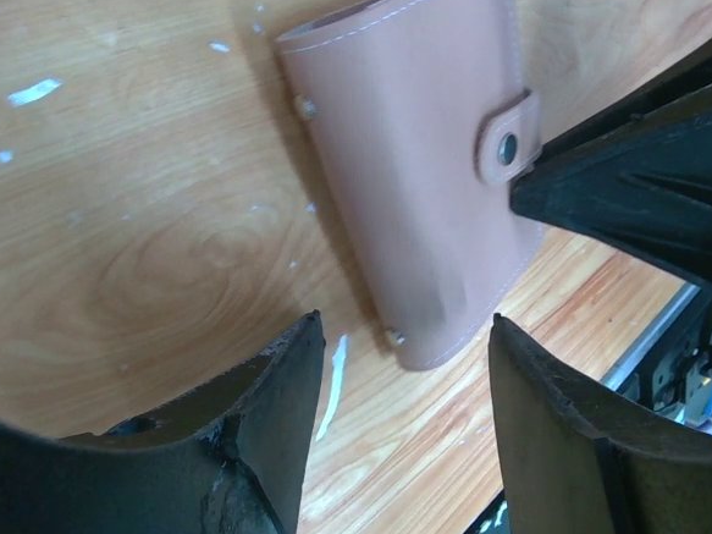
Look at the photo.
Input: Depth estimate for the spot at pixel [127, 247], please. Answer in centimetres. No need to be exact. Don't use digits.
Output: twelve centimetres
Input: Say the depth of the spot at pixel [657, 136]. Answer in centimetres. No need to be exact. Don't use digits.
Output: thirteen centimetres
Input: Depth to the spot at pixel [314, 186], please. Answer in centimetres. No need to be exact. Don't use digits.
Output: fifteen centimetres
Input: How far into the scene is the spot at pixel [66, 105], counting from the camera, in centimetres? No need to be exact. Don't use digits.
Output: eleven centimetres
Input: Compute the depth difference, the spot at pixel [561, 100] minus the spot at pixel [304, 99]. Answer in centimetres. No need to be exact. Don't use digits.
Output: eight centimetres
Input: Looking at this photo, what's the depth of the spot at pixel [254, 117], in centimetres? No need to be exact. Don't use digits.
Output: thirteen centimetres
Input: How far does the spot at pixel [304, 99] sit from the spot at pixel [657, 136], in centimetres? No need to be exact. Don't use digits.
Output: nine centimetres
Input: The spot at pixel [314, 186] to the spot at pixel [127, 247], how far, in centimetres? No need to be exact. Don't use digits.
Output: five centimetres
